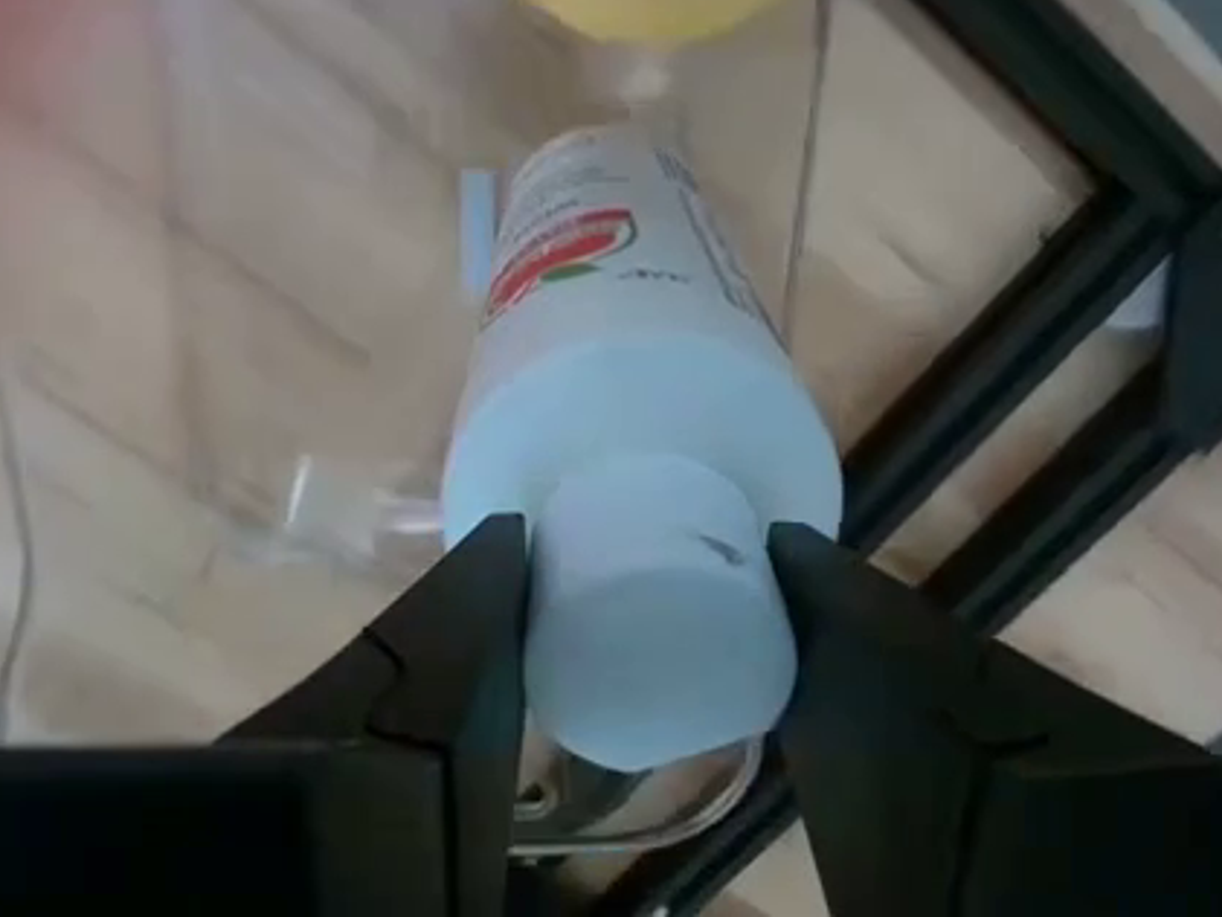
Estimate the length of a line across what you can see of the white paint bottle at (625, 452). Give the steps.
Physical size ≈ 4.7 cm
Edges: (447, 542), (792, 369)
Size in the image = sqrt((792 - 447)^2 + (542 - 369)^2) = 386 px
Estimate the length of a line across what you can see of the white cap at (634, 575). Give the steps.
Physical size ≈ 3.1 cm
Edges: (602, 461), (684, 754)
Size in the image = sqrt((684 - 602)^2 + (754 - 461)^2) = 304 px
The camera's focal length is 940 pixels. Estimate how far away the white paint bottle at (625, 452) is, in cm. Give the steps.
Distance = focal length * physical size / size in the image = 940 * 4.7 / 386 = 11.4 cm
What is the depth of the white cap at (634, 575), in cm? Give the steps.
Distance = focal length * physical size / size in the image = 940 * 3.1 / 304 = 9.6 cm
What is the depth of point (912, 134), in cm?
27.6
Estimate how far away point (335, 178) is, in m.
0.272
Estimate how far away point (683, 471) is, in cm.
10.1
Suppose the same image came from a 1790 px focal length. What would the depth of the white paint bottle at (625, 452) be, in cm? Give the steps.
Distance = focal length * physical size / size in the image = 1790 * 4.7 / 386 = 21.8 cm
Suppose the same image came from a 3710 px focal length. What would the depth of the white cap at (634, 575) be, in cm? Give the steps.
Distance = focal length * physical size / size in the image = 3710 * 3.1 / 304 = 37.8 cm
